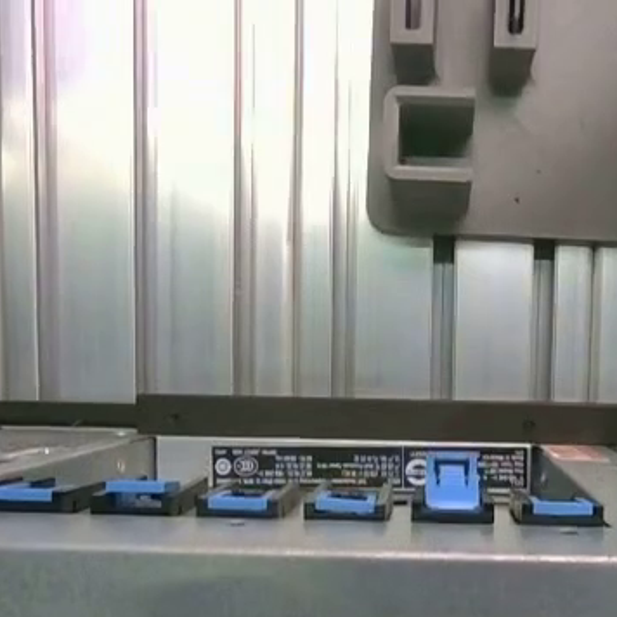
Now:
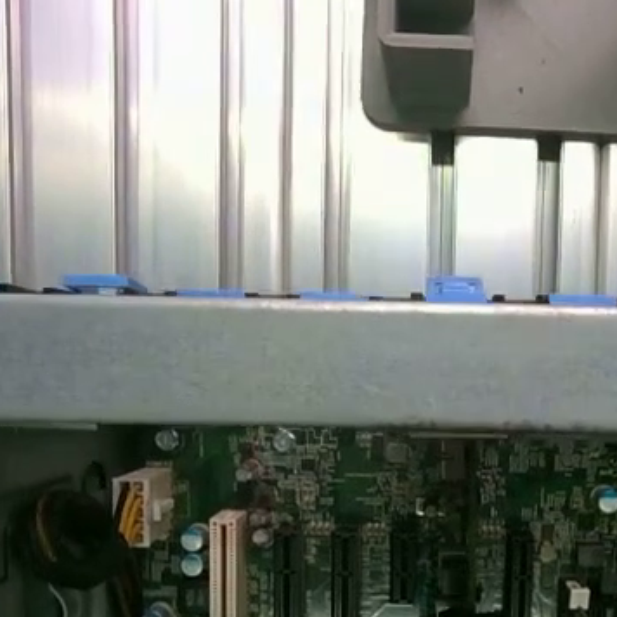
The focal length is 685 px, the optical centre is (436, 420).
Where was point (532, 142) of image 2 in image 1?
[528, 245]
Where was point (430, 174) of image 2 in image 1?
[432, 272]
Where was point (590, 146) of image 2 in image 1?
[583, 247]
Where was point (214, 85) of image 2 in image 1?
[227, 193]
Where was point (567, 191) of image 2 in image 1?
[561, 288]
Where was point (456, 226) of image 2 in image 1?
[457, 319]
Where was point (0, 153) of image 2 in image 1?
[27, 258]
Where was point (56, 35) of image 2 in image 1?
[79, 147]
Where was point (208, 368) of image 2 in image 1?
[239, 606]
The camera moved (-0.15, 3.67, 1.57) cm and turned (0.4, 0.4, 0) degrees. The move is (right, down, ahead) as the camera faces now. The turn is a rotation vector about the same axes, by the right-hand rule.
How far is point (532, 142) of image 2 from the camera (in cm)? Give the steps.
Same point in image 1: (528, 245)
Lens distortion: small
With the camera's turn undone = (528, 245) rotated by (-0.4, -0.4, 0) degrees = (523, 250)
Shift in y = 250 - 142 = 108 px
Pixels from centre = 250 - 420 = -170 px
Depth = (focal length · move down - pixels from centre · move ahead) / shift = (685 · 3.67 - (-170) · 1.57) / 108 = (2513.95 - (-266.9)) / 108 = 2780.85 / 108 = 25.7 cm
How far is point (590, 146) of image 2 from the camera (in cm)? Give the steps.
Same point in image 1: (583, 247)
Lens distortion: small
With the camera's turn undone = (583, 247) rotated by (-0.4, -0.4, 0) degrees = (578, 252)
Shift in y = 252 - 146 = 106 px
Pixels from centre = 252 - 420 = -168 px
Depth = (focal length · move down - pixels from centre · move ahead) / shift = (685 · 3.67 - (-168) · 1.57) / 106 = (2513.95 - (-263.76)) / 106 = 2777.71 / 106 = 26.2 cm
